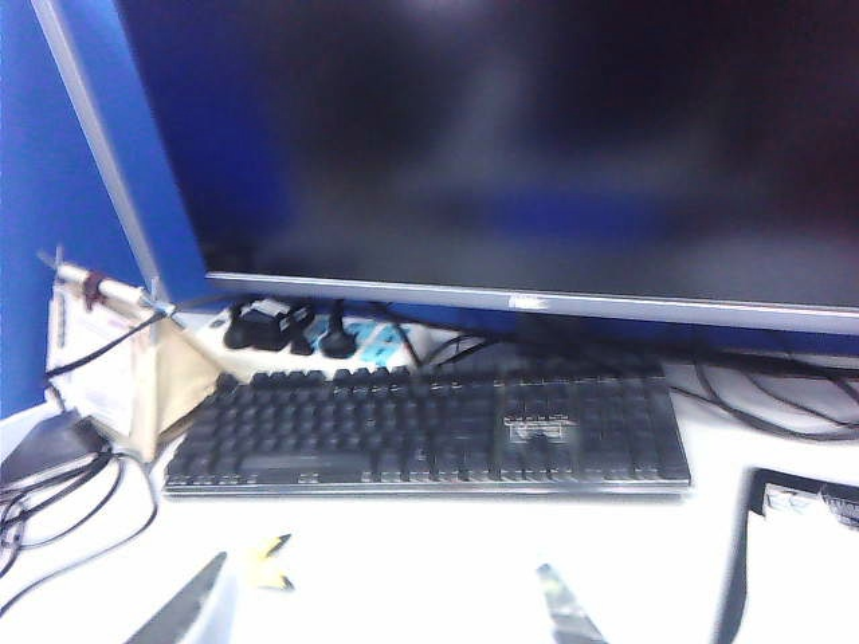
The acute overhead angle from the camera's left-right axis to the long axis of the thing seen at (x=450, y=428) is 8°.
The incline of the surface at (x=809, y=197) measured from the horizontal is 83°.
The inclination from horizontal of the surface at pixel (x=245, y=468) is 12°.
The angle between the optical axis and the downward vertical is 59°.
